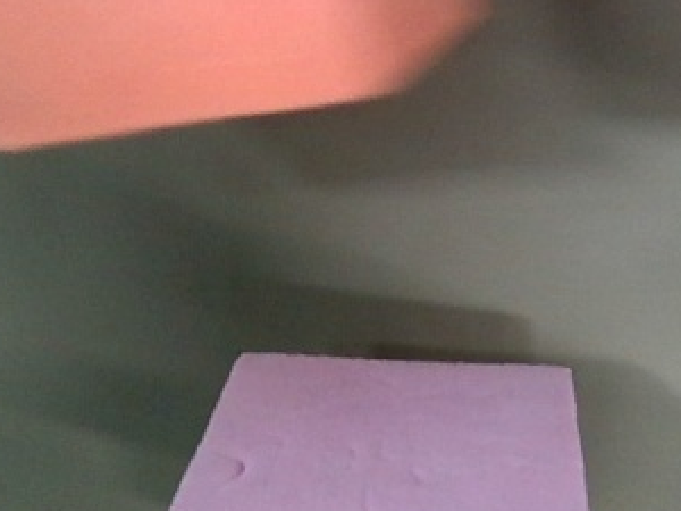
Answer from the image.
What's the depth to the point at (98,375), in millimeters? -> Roughly 216 mm.
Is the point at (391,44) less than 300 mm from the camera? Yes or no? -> Yes.
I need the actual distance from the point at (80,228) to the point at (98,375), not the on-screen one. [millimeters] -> Roughly 38 mm.
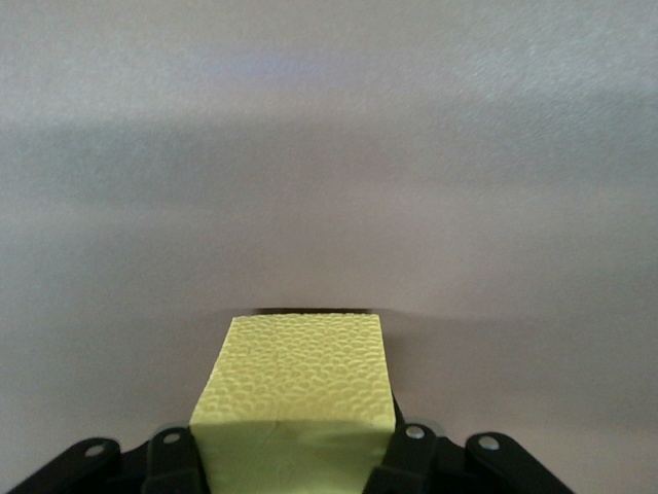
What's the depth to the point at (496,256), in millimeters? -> Roughly 157 mm.
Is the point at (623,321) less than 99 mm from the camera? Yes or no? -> No.
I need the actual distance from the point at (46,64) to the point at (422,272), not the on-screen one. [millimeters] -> Roughly 162 mm.
